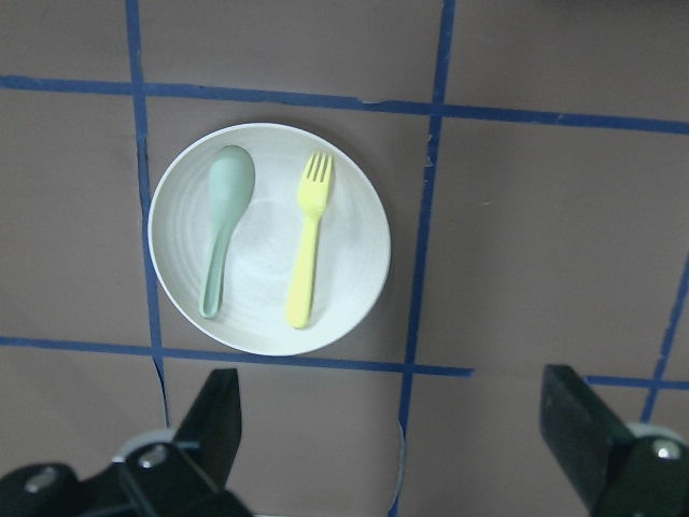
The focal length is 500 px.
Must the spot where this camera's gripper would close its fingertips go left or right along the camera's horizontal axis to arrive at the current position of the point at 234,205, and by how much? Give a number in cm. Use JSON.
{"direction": "left", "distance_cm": 10.8}

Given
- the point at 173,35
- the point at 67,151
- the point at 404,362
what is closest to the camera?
the point at 173,35

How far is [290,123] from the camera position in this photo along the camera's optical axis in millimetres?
409

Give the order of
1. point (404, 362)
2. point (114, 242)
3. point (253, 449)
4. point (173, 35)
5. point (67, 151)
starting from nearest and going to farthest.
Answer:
1. point (173, 35)
2. point (67, 151)
3. point (114, 242)
4. point (404, 362)
5. point (253, 449)

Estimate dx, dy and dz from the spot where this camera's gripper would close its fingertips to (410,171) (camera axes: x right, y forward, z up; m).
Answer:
(0.036, 0.261, 0.109)

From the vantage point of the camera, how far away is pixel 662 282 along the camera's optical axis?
1.477ft

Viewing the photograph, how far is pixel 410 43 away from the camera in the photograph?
38.7 cm

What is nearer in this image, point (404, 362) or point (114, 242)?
point (114, 242)

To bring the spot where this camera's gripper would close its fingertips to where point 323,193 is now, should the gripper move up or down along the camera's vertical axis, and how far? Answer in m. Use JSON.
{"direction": "up", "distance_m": 0.089}

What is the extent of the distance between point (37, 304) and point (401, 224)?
13.38 inches

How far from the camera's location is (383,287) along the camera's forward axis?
1.495ft

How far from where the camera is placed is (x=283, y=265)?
1.467ft

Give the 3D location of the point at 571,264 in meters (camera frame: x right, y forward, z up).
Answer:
(0.192, 0.445, -0.007)

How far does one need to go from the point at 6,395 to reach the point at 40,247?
167mm

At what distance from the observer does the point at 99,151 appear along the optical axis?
0.42m

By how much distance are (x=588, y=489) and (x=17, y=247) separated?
1.586 ft

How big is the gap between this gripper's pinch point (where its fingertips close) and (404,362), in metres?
0.33

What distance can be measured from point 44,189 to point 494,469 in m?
0.50

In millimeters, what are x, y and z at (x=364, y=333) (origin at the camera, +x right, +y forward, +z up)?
(10, 471, -72)

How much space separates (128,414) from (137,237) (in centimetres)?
18.6

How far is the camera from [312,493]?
20.87 inches

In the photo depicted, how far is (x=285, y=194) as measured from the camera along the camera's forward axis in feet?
1.40

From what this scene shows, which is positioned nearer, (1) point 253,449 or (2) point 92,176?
(2) point 92,176

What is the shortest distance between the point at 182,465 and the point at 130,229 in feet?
1.26

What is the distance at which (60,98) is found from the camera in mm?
401

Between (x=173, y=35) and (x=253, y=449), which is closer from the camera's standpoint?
(x=173, y=35)

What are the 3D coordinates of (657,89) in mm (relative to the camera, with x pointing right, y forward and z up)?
(240, 397, 132)
